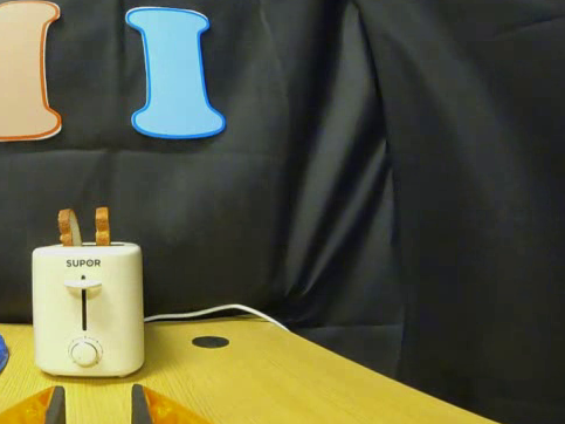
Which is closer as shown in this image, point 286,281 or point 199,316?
point 199,316

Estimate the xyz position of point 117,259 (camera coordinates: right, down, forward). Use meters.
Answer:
(-0.173, 0.058, 0.366)

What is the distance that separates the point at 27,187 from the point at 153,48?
0.377 metres

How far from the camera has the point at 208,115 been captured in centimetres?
65.1

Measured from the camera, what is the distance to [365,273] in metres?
0.753

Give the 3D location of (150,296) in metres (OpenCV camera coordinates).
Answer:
(-0.225, 0.171, 0.612)

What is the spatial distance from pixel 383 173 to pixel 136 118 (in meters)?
0.491

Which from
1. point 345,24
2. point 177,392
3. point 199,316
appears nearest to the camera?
point 177,392

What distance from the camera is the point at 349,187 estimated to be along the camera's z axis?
29.48 inches

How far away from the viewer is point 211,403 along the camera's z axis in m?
0.330

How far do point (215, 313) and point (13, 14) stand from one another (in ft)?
2.467

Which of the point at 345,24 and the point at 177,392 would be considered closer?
the point at 177,392

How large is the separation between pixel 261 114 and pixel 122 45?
0.298 metres

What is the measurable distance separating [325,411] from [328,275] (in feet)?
1.443

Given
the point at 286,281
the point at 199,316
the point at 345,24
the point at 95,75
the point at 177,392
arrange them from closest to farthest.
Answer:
the point at 177,392, the point at 95,75, the point at 199,316, the point at 286,281, the point at 345,24

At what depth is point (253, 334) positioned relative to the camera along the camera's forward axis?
588 mm

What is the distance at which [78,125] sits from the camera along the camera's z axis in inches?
21.41

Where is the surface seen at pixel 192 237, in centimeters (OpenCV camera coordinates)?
(-15.6, 5.0, 63.4)

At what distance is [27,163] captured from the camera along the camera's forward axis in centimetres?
49.8

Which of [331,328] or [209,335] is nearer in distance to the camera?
[209,335]

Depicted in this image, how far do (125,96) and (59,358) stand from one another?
19.58 inches

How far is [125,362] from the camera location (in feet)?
1.193

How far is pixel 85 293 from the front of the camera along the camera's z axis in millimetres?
347
